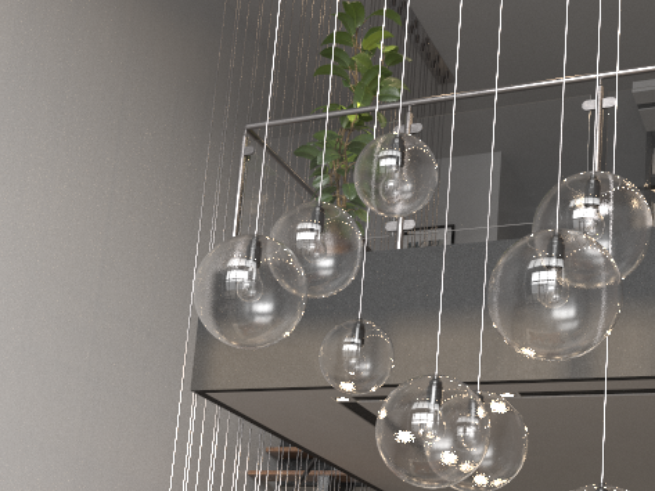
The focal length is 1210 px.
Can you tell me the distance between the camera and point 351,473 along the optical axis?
6.97m

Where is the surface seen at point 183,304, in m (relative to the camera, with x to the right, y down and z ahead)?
(-0.92, 0.38, 7.77)

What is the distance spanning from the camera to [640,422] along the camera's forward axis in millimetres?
5310

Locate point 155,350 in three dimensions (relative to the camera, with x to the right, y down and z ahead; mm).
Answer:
(-1057, 644, 7413)

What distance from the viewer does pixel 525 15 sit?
8582 millimetres

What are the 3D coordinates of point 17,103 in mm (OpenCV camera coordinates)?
(-1611, -731, 6389)

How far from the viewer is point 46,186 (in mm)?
6548

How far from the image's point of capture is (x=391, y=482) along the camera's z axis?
23.3 feet

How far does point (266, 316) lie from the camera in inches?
95.2

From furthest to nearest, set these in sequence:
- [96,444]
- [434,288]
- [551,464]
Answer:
[96,444] > [551,464] > [434,288]

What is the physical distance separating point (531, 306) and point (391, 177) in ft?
1.38

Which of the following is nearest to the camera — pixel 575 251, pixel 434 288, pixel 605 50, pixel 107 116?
pixel 575 251

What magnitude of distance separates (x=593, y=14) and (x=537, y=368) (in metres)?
4.29

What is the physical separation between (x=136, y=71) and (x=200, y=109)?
2.55ft

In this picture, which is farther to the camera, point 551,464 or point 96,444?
point 96,444

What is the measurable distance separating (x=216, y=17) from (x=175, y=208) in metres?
1.50

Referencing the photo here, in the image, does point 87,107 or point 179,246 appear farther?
point 179,246

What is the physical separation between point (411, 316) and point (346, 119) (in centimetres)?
132

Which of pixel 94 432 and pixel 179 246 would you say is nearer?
pixel 94 432

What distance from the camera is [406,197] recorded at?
7.93 feet

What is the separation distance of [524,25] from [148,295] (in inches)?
128

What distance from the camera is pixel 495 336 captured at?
4.94 m

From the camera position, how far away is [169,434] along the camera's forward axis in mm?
7472
